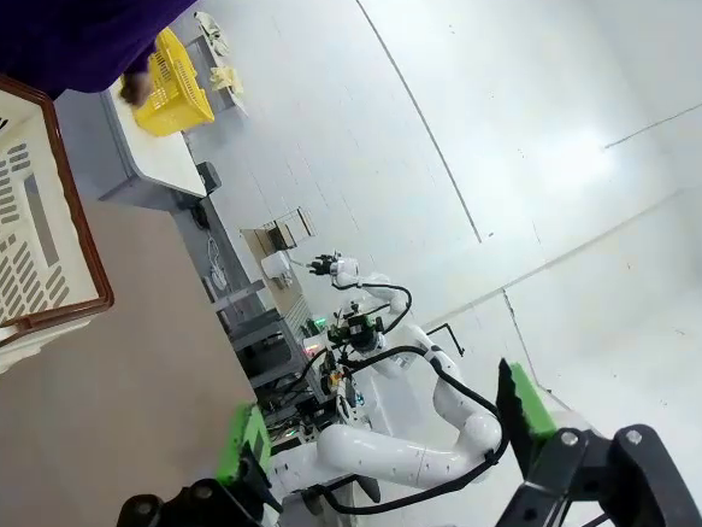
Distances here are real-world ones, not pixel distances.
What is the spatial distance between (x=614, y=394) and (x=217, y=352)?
153.61 inches

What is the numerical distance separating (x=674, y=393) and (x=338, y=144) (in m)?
4.065

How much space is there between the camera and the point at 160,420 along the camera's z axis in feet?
2.239

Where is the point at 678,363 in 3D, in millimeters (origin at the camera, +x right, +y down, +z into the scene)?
(3131, 919, 3264)

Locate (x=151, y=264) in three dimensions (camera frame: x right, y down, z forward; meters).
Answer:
(-0.451, 0.000, 0.917)

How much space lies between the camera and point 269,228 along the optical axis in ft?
10.607

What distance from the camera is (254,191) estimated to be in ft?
14.898

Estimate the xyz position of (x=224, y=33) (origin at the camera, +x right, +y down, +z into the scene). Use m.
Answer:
(-1.435, -2.640, 4.385)

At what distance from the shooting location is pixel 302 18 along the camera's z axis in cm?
432.9

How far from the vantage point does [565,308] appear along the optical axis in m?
4.455

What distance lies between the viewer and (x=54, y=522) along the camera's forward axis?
35.0 centimetres

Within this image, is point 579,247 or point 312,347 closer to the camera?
point 312,347

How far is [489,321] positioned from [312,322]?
2.129 m

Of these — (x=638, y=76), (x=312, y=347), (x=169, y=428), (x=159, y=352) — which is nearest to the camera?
(x=169, y=428)

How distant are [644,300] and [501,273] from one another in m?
1.941

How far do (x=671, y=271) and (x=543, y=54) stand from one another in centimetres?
299.9

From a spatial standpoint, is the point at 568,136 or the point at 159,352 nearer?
the point at 159,352

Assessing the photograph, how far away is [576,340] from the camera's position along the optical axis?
4.471 meters

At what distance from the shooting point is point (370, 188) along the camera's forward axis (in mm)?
4473

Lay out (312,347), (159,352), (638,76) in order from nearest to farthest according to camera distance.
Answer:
1. (159,352)
2. (312,347)
3. (638,76)

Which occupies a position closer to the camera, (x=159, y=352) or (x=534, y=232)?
(x=159, y=352)

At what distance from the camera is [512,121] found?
4.324 m

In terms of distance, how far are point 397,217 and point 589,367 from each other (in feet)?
8.841
